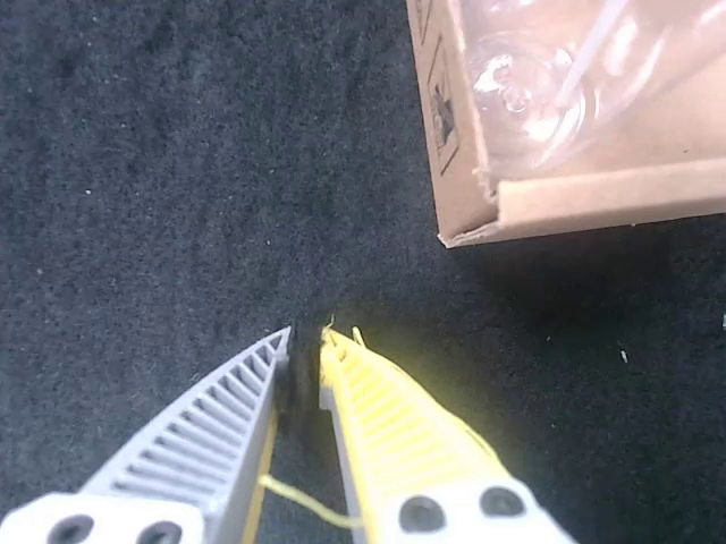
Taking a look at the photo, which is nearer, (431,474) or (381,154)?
(431,474)

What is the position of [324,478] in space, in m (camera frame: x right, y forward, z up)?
(-0.006, 0.134, -0.055)

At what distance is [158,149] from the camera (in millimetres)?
142

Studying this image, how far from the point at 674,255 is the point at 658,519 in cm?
6.9

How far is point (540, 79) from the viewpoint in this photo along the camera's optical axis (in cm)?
14.2

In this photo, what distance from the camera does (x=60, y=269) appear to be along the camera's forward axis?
0.139m

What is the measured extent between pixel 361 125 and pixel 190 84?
0.049 meters

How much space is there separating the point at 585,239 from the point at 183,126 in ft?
0.372

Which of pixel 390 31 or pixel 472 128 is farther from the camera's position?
pixel 390 31

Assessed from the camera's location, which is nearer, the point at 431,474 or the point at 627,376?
the point at 431,474

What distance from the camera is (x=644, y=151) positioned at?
140 millimetres

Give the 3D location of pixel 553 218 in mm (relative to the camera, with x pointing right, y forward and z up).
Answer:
(33, 84, 8)

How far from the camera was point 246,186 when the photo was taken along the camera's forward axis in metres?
0.141

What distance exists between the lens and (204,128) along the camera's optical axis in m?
0.142

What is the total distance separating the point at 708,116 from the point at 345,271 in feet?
0.357

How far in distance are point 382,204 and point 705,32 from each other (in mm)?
106

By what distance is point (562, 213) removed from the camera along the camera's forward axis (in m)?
0.083

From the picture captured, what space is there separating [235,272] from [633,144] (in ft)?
0.371

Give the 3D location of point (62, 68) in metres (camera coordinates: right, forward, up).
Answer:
(-0.079, 0.142, 0.054)

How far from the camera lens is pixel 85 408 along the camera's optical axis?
13.6 cm

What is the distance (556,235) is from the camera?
5.47 inches
